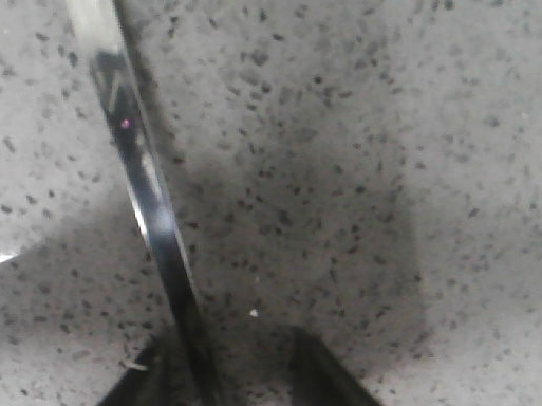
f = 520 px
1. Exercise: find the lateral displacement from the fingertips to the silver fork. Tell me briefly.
Around 0.028 meters left.
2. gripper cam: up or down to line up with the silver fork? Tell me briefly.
Needs to go up.
